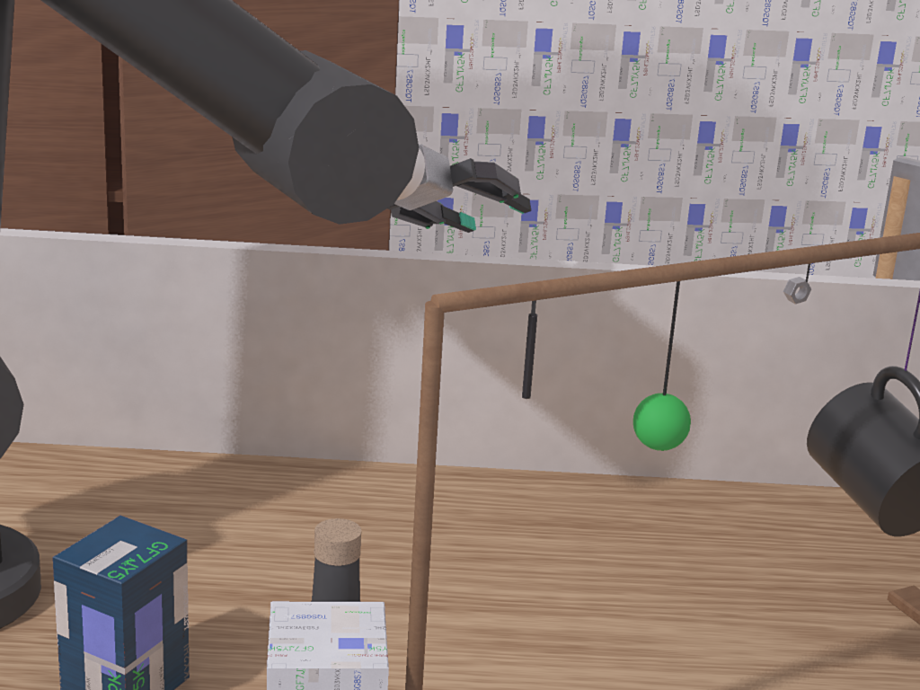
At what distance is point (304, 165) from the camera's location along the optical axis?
111.3 cm

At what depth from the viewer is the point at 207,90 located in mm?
1111

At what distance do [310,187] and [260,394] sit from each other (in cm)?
43.2

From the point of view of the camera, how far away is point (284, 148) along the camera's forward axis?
3.648 ft

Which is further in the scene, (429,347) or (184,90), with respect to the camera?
(184,90)

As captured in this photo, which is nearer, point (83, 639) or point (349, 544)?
point (349, 544)

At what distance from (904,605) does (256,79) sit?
2.392ft

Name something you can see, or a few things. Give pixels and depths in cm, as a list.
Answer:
- mug (873,450): 111.9 cm
- ball (661,421): 101.0 cm

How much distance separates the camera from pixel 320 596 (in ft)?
3.157

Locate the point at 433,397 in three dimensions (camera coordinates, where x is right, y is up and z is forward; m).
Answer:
(-0.016, -0.033, 0.928)

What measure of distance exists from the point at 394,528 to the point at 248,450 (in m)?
0.207

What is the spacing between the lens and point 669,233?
142.14 inches

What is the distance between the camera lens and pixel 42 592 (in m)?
1.283

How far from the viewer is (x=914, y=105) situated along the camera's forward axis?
354.3cm

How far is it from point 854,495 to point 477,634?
1.113ft

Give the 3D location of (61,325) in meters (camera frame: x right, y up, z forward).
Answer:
(-0.396, 0.019, 1.482)

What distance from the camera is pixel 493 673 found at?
121.4cm
